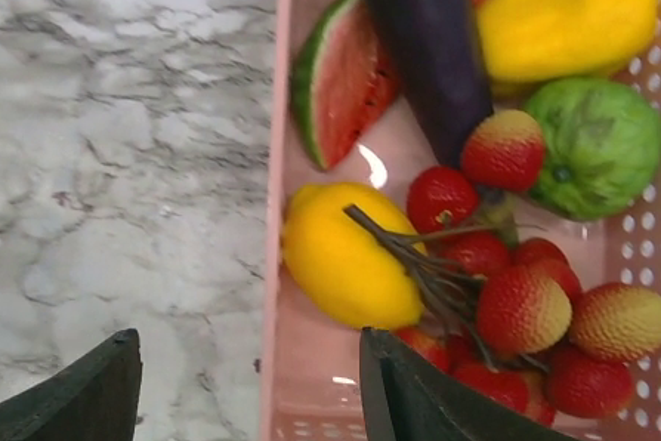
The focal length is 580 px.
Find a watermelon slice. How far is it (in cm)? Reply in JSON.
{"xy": [345, 80], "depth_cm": 31.8}
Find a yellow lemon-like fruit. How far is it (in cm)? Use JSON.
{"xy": [337, 264], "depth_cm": 27.8}
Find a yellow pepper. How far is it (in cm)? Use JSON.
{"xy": [577, 12], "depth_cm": 28.3}
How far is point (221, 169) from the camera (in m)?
0.342
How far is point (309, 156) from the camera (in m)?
0.333
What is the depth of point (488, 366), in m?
0.278
